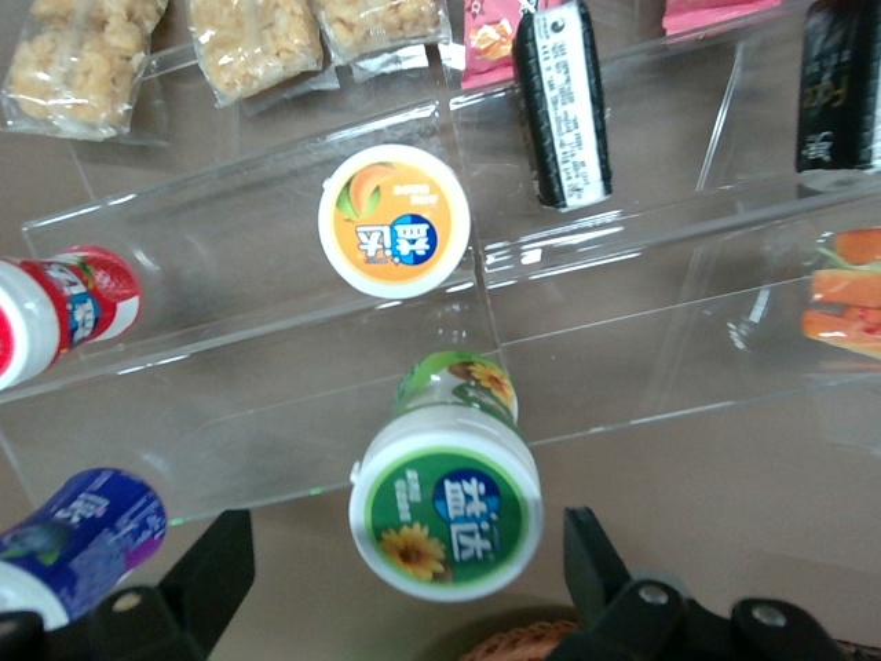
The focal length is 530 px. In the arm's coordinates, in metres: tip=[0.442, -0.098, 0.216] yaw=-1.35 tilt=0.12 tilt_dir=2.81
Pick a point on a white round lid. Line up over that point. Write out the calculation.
White round lid: pixel (443, 508)
Going straight down, the gripper lands at: (413, 513)
Offset right in the picture ≈ 0.010 m
Offset up in the picture ≈ 0.007 m
Picture right, in the arm's axes = (cos(yaw), sin(yaw)) = (cos(-1.35), sin(-1.35)) = (0.219, -0.976)
Picture up, in the arm's axes = (-sin(yaw), cos(yaw)) = (0.976, 0.219)
Move = offset right * picture right + offset up * picture up = 0.010 * (0.219, -0.976) + 0.007 * (0.976, 0.219) = (0.009, -0.008) m
Goal = tip + move = (0.442, -0.098) + (0.009, -0.008) = (0.451, -0.106) m
Length of the move = sqrt(0.009^2 + (-0.008)^2) = 0.012 m
Lined up before moving (within 0.02 m)? 0.012 < 0.02, so yes
